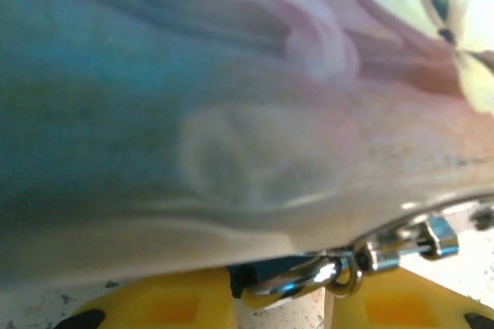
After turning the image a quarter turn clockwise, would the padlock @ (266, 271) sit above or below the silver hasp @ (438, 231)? Above.
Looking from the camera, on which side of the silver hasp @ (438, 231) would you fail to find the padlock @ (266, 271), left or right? Right.
